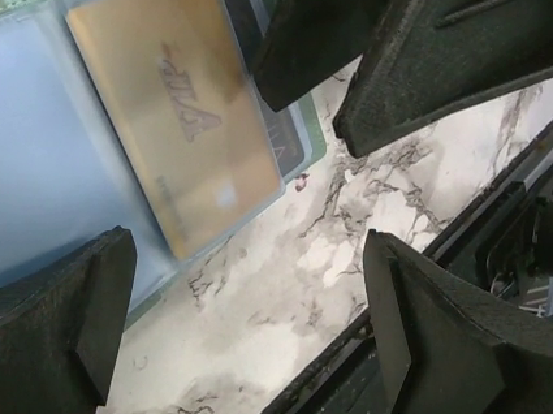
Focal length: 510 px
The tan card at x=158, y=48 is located 0.069 metres from the end effector's fingertips.
